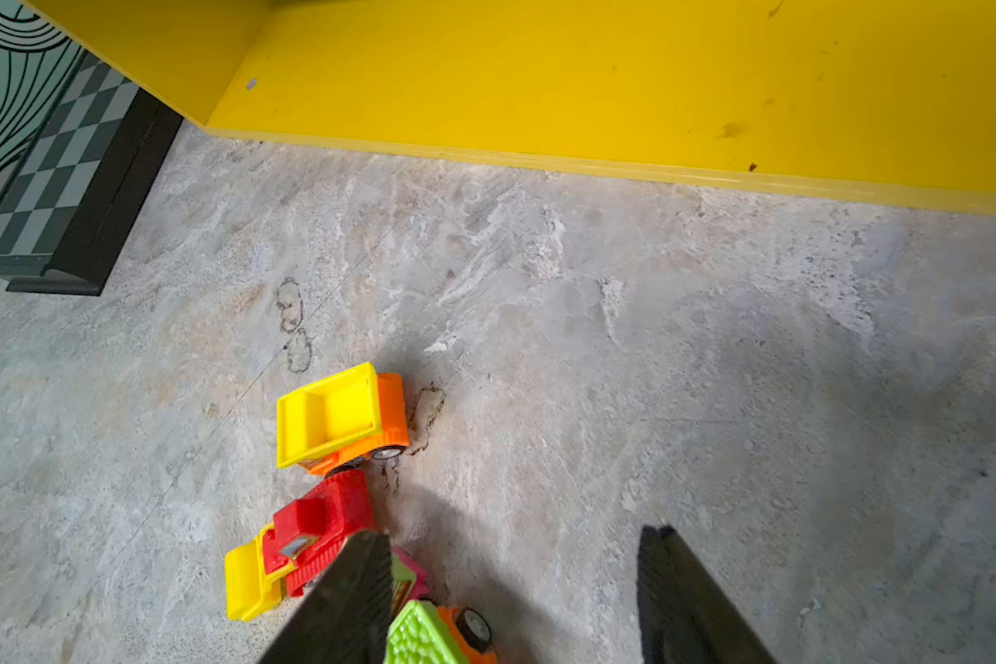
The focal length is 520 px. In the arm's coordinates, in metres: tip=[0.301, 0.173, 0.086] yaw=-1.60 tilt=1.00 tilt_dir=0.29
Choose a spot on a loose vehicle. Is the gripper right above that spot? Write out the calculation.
Loose vehicle: pixel (344, 415)
Spot straight below the gripper: (625, 547)
Gap right in the image ≈ -0.100 m
Gap up in the image ≈ 0.041 m
Image right, in the arm's axes = (cos(yaw), sin(yaw)) = (cos(-1.60), sin(-1.60)) = (-0.029, -1.000)
Image up, in the arm's axes = (-sin(yaw), cos(yaw)) = (1.000, -0.029)
Move = gap right × image right + gap up × image up = -0.100 × (-0.029, -1.000) + 0.041 × (1.000, -0.029) = (0.044, 0.099) m
Target = tip + move = (0.301, 0.173) + (0.044, 0.099) = (0.345, 0.272) m
Length of the move = √(0.044² + 0.099²) = 0.108 m
Lined up (within 0.02 m)? 0.108 ≥ 0.02, so no
